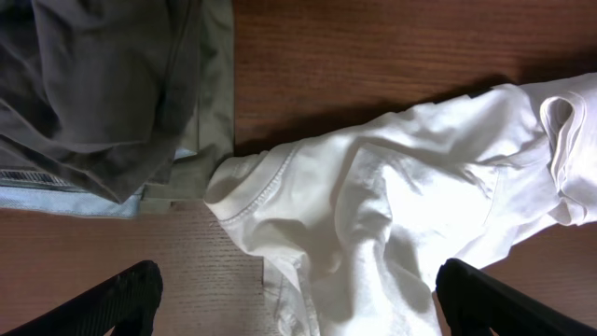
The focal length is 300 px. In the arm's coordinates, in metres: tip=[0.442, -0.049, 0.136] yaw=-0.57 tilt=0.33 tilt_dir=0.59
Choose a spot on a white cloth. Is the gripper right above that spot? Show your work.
White cloth: pixel (423, 187)
Where the gripper would land: (277, 192)
Gap right in the image ≈ 0.097 m
Gap up in the image ≈ 0.005 m
Image right, in the arm's axes = (cos(yaw), sin(yaw)) = (cos(-0.57), sin(-0.57)) = (0.842, -0.540)
Image up, in the arm's axes = (-sin(yaw), cos(yaw)) = (0.540, 0.842)
Move = gap right · image right + gap up · image up = 0.097 · (0.842, -0.540) + 0.005 · (0.540, 0.842) = (0.084, -0.048) m
New position = tip + move = (0.442, -0.049) + (0.084, -0.048) = (0.526, -0.097) m
Length of the move = √(0.084² + (-0.048)²) = 0.097 m
Lined up (within 0.02 m)? 0.097 ≥ 0.02, so no
